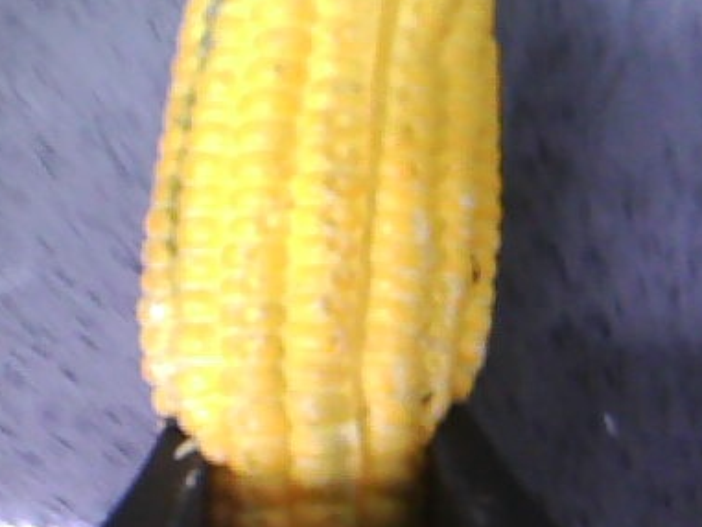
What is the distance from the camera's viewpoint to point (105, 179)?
17.0 centimetres

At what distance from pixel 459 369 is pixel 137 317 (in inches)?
2.96

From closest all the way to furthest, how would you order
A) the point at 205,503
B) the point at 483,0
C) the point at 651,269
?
the point at 205,503, the point at 483,0, the point at 651,269

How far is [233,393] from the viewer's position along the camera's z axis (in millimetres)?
102

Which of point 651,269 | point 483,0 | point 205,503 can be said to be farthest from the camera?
point 651,269

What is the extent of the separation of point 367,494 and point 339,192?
3.4 cm

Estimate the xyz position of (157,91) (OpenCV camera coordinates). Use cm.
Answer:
(-3.7, -3.3, 17.1)

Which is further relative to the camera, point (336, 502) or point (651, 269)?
point (651, 269)

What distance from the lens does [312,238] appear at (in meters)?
0.103

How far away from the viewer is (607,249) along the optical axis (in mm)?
160

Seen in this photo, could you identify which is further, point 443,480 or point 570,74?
point 570,74

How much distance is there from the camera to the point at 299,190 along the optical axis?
10.5cm

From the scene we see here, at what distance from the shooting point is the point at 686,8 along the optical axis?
0.163 m

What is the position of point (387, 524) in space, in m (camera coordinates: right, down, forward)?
(0.004, 0.029, 0.102)

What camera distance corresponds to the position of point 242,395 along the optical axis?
0.102 meters

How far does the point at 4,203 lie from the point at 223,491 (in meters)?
0.095

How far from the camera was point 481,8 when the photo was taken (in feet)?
0.395

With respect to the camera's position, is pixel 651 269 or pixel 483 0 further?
pixel 651 269

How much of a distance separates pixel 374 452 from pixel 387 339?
1.3 cm

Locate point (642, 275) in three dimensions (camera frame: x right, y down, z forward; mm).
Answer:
(50, 2, 159)

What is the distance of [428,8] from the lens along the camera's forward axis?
0.113m

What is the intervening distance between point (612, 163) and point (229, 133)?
0.080m

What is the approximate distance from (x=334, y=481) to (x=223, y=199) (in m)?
0.035
